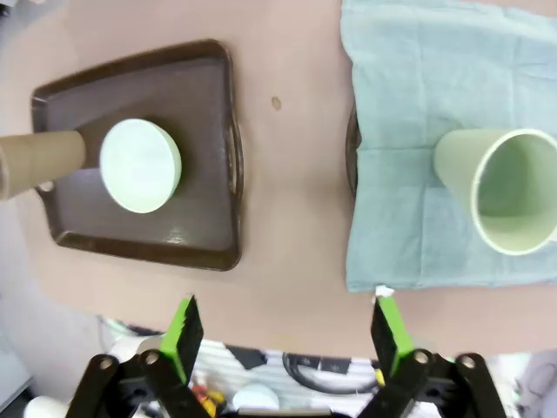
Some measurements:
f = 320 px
As for the spot at (98, 265) and the spot at (502, 246), the farther away is the spot at (98, 265).
The spot at (405, 187) and the spot at (115, 47) sit about 0.432 meters from each other.
Of the spot at (157, 266) and the spot at (462, 64), the more distant from the viewpoint is the spot at (157, 266).
The range from the camera to the spot at (115, 47) is 0.367 meters.
A straight line from the spot at (462, 64) to the spot at (123, 39) would be 0.437 meters long.
The actual distance between the spot at (157, 266) and the spot at (98, 265) is close to 0.141 meters.
